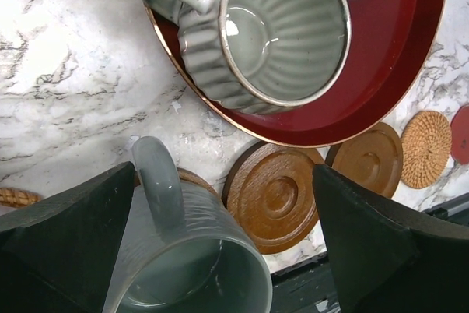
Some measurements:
For the longest reach from an image edge to the red tray at (395, 26), should the arm enter from the left or right edge?
Answer:
left
If the photo were flipped horizontally, which side would the red tray at (395, 26) be on, left or right?
Answer:
left
